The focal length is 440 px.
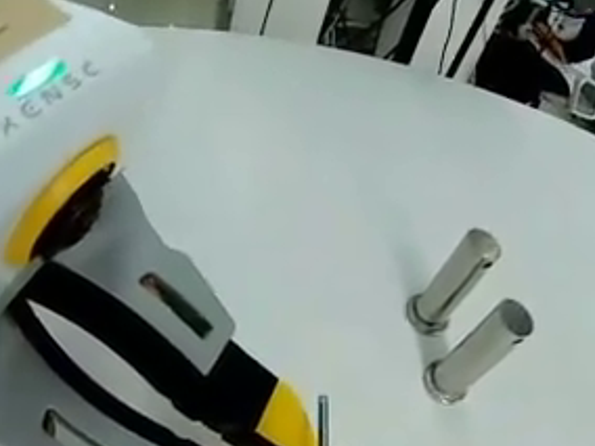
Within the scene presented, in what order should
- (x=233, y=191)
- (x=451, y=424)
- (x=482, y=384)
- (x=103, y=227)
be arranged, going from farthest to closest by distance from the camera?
1. (x=233, y=191)
2. (x=482, y=384)
3. (x=451, y=424)
4. (x=103, y=227)

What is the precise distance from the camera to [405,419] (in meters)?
0.191

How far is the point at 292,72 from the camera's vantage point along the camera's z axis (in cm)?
41.5

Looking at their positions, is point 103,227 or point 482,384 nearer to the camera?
point 103,227

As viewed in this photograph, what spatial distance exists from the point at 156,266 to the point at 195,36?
38.3 centimetres

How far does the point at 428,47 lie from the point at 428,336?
1982mm

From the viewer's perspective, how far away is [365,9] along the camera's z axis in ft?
7.331

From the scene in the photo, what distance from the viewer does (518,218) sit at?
13.37 inches

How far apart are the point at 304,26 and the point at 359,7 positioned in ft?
1.667

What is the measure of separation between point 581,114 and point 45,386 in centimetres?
255.7

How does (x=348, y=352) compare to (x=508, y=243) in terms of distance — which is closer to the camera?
(x=348, y=352)

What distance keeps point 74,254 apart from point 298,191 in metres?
0.192

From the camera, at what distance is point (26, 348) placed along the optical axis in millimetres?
90

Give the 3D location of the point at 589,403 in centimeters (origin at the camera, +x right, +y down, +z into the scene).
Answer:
(18.9, 10.7, 22.2)

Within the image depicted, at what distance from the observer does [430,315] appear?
22.6 centimetres

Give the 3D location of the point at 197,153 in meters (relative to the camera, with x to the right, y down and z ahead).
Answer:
(-0.066, -0.048, 0.292)

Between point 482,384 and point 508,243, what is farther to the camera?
point 508,243

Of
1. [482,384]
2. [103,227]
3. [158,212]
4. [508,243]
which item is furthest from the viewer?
[508,243]

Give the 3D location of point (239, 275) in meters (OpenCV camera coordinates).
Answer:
(-0.030, 0.027, 0.228)

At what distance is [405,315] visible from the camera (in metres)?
0.236

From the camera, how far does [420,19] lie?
0.723m

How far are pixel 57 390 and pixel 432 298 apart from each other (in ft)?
0.604

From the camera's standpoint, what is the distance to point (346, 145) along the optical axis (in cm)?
34.3
